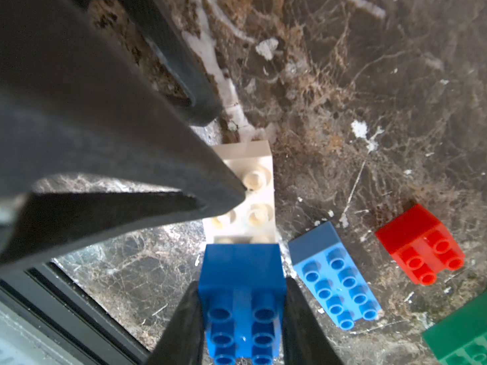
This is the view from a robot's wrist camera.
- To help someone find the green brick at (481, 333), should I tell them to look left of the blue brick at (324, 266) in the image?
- No.
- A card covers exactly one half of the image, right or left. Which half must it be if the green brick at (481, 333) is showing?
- Left.
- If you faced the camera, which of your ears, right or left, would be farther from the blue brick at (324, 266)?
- Right.
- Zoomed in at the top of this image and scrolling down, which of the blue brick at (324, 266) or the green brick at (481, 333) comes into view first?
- The blue brick.
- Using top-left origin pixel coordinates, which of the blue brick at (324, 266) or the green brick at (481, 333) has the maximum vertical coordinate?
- The green brick.
